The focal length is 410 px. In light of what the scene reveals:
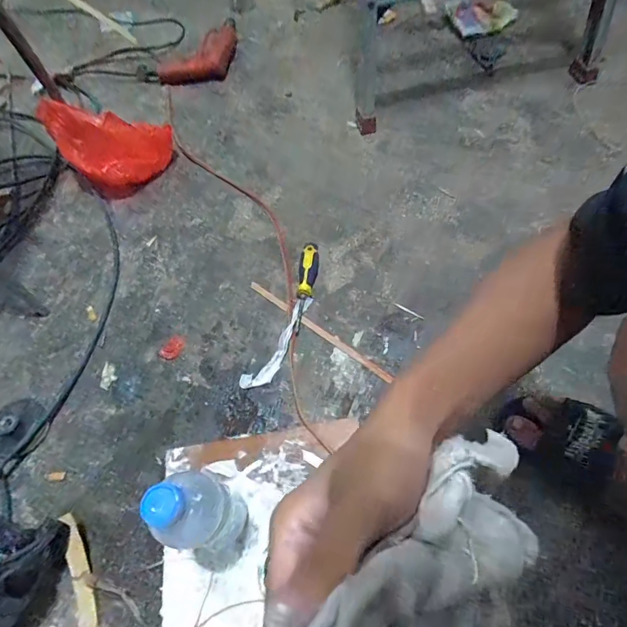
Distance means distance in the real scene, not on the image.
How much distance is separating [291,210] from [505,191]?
1.369 ft

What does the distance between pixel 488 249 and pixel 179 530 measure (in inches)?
24.00

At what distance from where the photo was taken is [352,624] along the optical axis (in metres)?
0.155

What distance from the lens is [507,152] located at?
0.818m

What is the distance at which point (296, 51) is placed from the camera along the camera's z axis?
110.8 cm

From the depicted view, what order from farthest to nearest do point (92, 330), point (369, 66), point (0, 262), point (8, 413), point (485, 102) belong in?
1. point (369, 66)
2. point (485, 102)
3. point (0, 262)
4. point (92, 330)
5. point (8, 413)

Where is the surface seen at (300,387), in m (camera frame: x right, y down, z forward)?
(-0.020, 0.111, 0.616)

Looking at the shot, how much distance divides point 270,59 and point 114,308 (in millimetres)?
775

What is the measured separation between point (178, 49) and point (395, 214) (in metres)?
0.742

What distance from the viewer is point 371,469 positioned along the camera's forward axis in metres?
0.214

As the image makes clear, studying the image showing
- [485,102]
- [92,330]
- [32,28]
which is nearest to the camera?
[92,330]

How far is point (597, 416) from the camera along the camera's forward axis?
518mm

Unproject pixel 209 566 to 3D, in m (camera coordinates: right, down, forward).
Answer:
(-0.128, 0.311, 0.504)

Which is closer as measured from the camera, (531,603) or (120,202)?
(531,603)

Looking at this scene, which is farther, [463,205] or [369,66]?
[369,66]

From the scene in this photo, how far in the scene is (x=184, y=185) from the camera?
2.760 ft

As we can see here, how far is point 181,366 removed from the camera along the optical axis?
2.115ft

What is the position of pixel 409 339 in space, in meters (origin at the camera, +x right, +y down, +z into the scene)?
(0.149, 0.040, 0.637)

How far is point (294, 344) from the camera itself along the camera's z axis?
2.111 ft

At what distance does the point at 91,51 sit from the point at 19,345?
840 mm

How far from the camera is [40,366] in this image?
0.662 m

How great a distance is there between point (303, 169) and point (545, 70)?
2.315 feet

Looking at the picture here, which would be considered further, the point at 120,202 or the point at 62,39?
the point at 62,39
